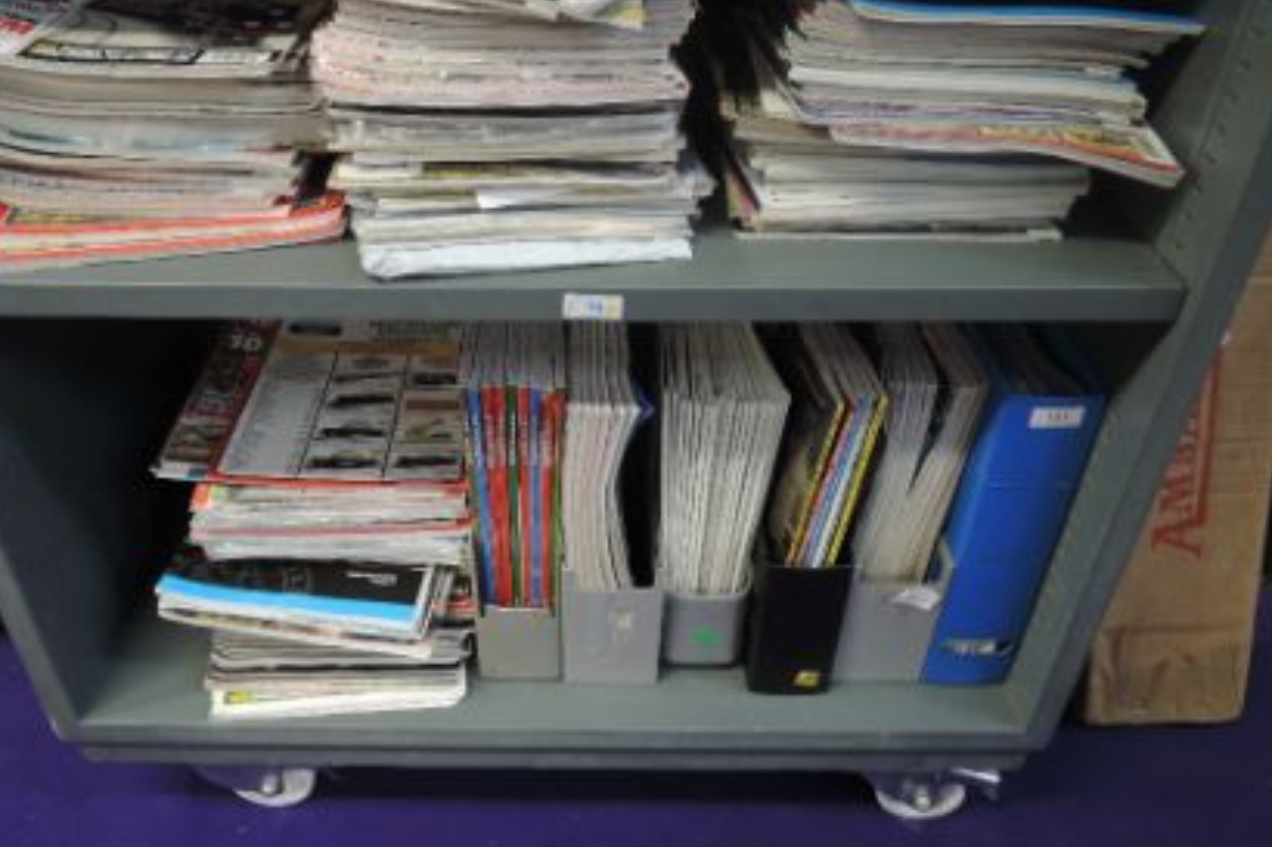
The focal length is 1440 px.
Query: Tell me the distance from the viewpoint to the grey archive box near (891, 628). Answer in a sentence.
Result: The camera is separated from the grey archive box near (891, 628) by 1.158 m.
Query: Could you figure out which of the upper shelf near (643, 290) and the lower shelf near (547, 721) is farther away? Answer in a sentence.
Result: In terms of distance to the camera, between the upper shelf near (643, 290) and the lower shelf near (547, 721) the larger belongs to the lower shelf.
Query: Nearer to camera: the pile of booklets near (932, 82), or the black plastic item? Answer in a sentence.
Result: From the camera's viewpoint, the closer of the pile of booklets near (932, 82) and the black plastic item is the pile of booklets.
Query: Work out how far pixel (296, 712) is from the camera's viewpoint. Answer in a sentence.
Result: Pixel (296, 712) sits 1.170 m from the camera.
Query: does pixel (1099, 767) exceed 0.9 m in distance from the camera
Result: Yes
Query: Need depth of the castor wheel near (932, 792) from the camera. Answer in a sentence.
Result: The castor wheel near (932, 792) appears at a camera distance of 1.234 m.
